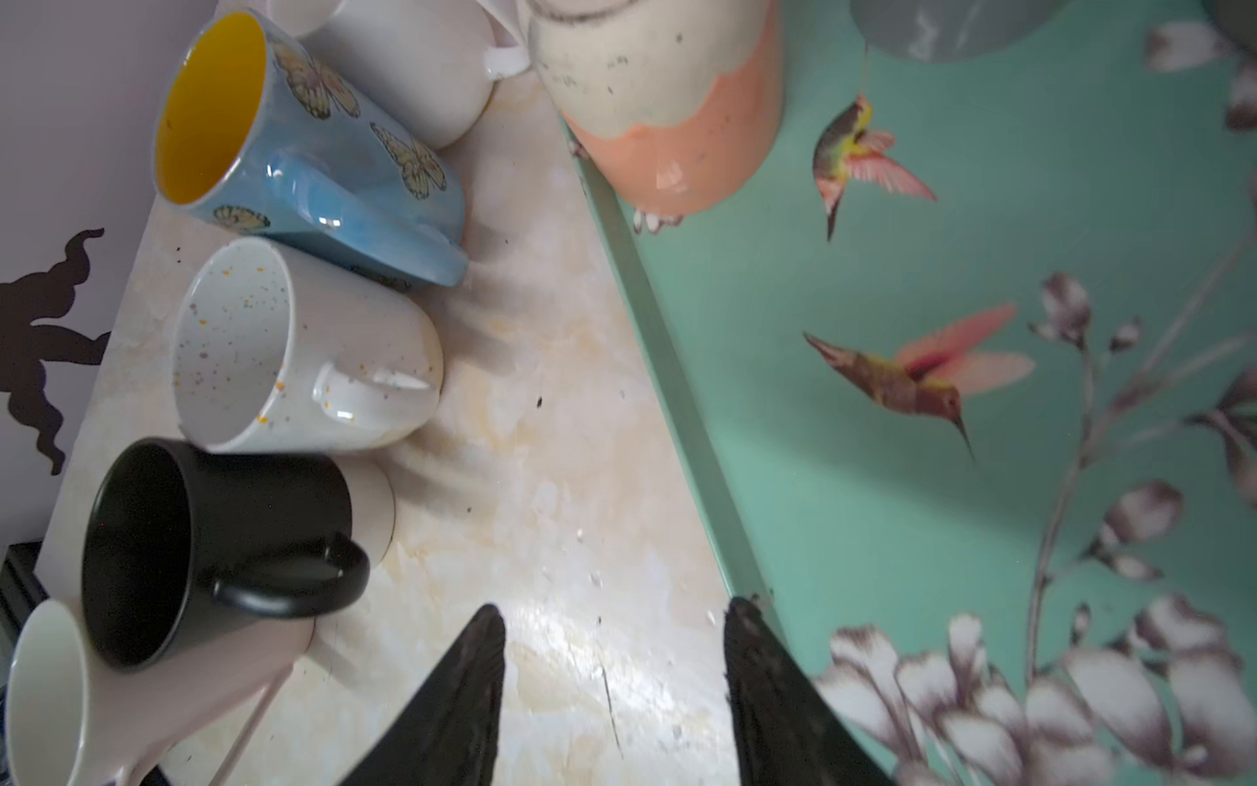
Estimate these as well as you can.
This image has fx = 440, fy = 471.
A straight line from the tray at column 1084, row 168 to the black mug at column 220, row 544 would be 34.7 cm long.
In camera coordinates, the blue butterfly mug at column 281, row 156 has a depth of 17.2 cm.
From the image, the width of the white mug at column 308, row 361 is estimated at 8.3 cm.
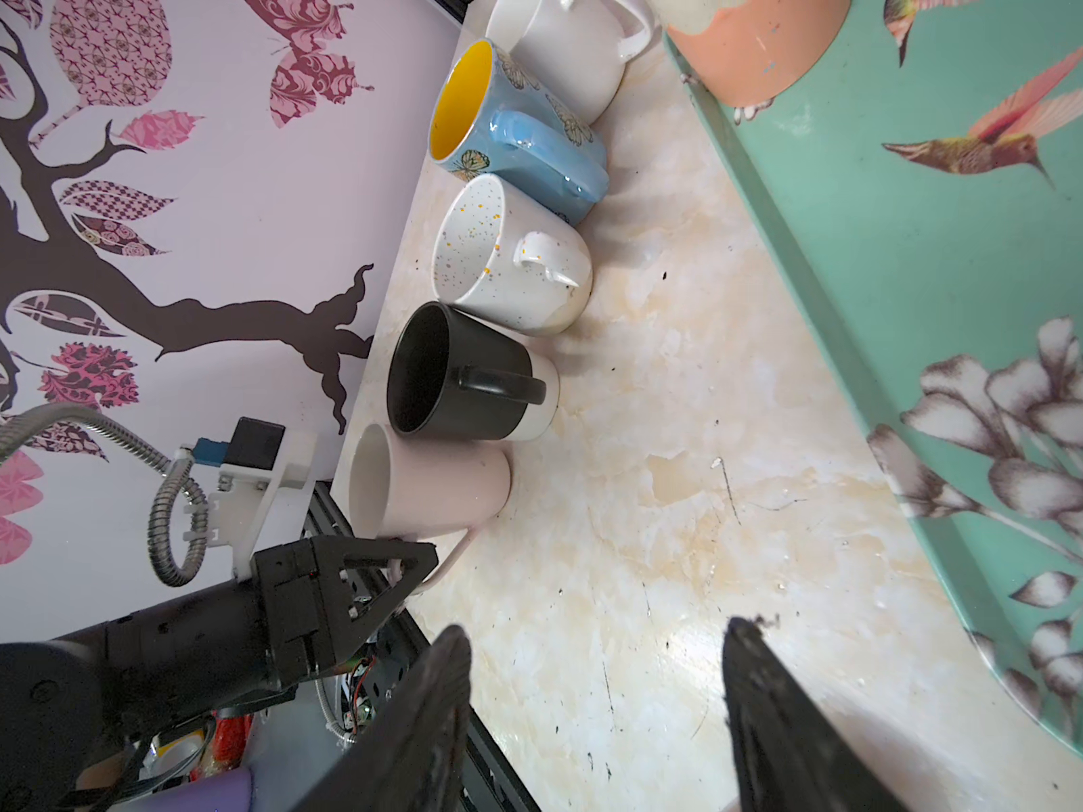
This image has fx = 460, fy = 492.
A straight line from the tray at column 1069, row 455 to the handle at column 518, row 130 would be 29.7 cm long.
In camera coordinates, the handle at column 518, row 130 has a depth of 28.1 cm.
